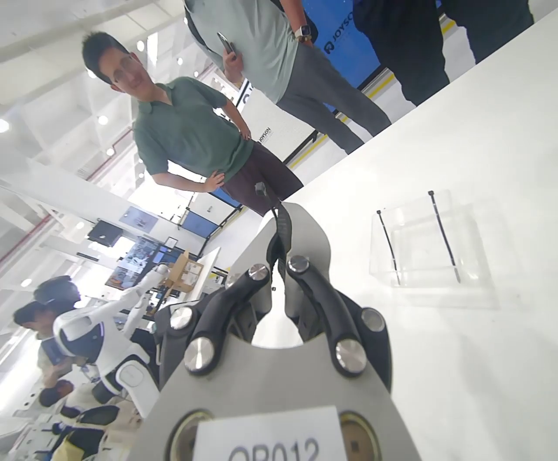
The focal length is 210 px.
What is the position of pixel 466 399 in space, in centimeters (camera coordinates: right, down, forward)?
(15.1, 14.7, 15.9)

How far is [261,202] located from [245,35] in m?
0.745

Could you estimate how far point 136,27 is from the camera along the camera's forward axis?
10.009 feet

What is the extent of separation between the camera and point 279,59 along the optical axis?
886 mm

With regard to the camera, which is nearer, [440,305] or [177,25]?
[440,305]

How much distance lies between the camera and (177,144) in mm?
923

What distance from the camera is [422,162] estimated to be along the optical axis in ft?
1.027

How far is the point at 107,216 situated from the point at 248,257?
13.393 feet

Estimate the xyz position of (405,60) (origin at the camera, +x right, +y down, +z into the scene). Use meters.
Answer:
(0.446, -0.583, 0.718)

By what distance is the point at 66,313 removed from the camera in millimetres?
1118

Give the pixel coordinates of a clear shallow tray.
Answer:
(379,261)

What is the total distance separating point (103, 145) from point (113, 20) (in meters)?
1.947

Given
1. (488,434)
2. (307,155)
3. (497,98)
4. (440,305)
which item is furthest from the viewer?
(307,155)

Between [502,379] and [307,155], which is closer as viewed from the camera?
[502,379]

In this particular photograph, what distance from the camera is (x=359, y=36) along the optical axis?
1610mm

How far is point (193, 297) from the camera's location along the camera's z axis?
1.466 m

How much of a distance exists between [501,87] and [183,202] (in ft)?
15.611

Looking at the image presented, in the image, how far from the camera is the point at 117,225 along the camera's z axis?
10.778 feet
